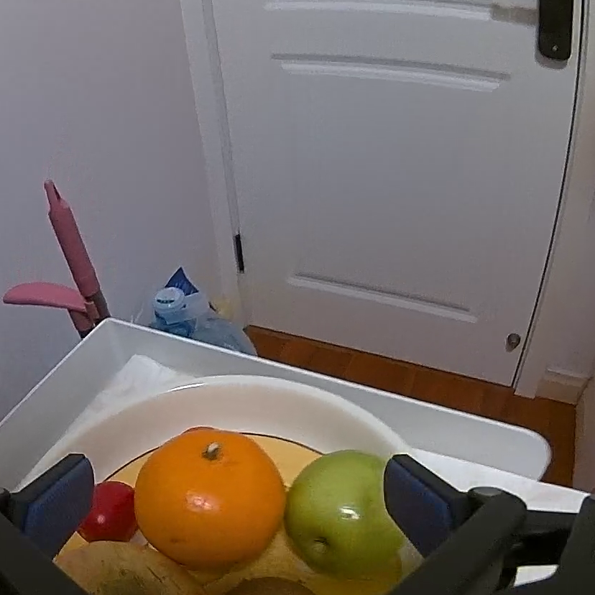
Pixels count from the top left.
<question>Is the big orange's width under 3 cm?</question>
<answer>nope</answer>
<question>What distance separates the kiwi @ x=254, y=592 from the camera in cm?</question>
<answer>18.8 cm</answer>
